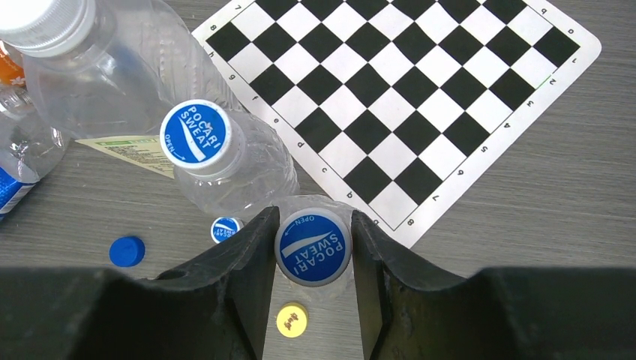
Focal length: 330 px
Question: Someone wants to drag the plain blue cap at <127, 253> to the small yellow cap at <292, 318>. Do they drag it right or left in the picture?
Answer: right

Question: To get to the white cap at <45, 25>, must the small yellow cap at <292, 318> move right or left in the picture?
Answer: left

Question: Destination is the small yellow cap at <292, 318>. Moving the blue-and-white bottle cap at <312, 245> there: closer to the camera or farther from the camera?
Answer: farther

Question: Taking the blue-and-white bottle cap at <312, 245> as reference, does the white cap at <45, 25> lie to the right or left of it in the picture?
Answer: left

Question: Judging by the image, which way, down or up, should the small yellow cap at <292, 318> go to reach the plain blue cap at <127, 253>?
Answer: up

